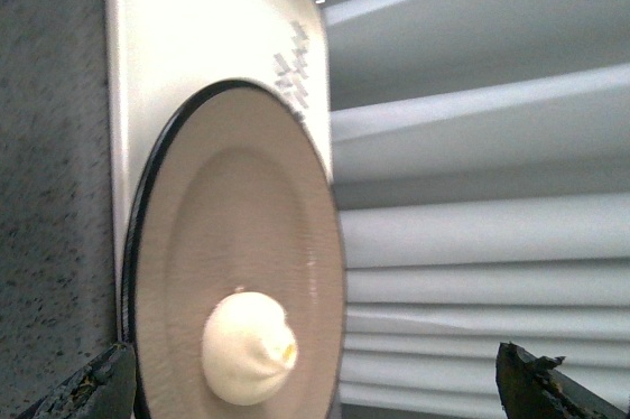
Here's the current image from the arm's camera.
> In which direction and by how much should the end effector translate sideways to align with the plate @ (239, 219)? (Unit: cm) Roughly is fine. Just the number. Use signs: + is right.
-3
> Alignment to the tray @ (204, 49), two components please: lateral and vertical. (Unit: cm) Roughly is fine. Just the number. Count right and up as positive.
(-5, 4)
> Work out how far the gripper fingertips are from the bun @ (246, 348). (Unit: cm) Roughly is fine. Just the number.
12
